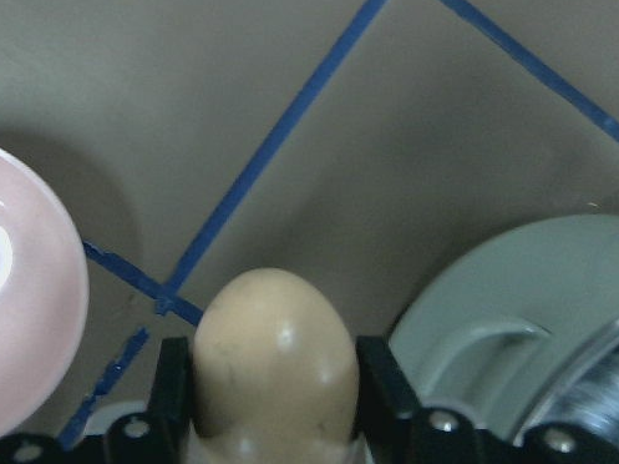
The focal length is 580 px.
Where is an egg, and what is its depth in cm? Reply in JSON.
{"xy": [274, 351], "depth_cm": 12.9}
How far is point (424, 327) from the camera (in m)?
0.269
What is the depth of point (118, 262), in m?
0.334
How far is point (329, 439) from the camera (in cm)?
12.9
